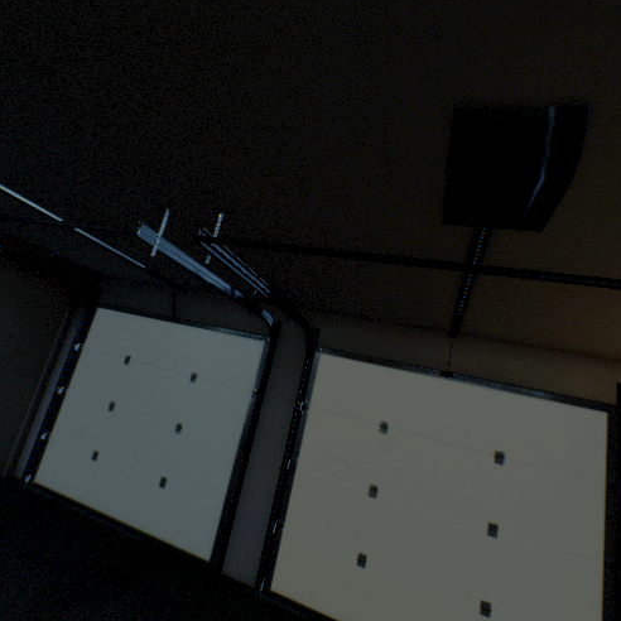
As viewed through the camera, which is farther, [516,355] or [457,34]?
[516,355]

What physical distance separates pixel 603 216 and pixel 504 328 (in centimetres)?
184

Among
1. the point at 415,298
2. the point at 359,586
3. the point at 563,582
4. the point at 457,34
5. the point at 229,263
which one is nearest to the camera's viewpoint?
the point at 457,34

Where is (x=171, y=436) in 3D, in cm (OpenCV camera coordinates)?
(-144, 127, 415)

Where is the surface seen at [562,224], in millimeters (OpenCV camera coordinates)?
(933, -330, 1561)

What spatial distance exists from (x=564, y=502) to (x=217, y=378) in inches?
120

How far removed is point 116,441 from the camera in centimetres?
429

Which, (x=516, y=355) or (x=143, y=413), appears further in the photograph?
(x=143, y=413)

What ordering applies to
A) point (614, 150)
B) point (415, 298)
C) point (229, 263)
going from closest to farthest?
point (614, 150)
point (229, 263)
point (415, 298)

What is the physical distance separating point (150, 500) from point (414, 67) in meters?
4.33

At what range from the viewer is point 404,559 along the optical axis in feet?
11.2

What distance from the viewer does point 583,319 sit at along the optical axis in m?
2.59

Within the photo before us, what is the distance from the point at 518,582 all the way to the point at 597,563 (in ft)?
1.79

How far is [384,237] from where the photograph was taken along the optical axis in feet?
6.62

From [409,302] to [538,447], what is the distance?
155 centimetres

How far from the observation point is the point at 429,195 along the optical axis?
154 centimetres

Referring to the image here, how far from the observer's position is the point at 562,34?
2.74 feet

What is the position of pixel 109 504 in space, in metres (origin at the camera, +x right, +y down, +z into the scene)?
(-2.06, 1.95, 4.13)

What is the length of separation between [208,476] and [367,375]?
1.80 m

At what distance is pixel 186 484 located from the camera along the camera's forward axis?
13.1 feet

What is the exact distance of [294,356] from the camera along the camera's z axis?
406 centimetres

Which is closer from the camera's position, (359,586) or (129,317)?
(359,586)

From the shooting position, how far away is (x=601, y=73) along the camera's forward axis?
0.91m
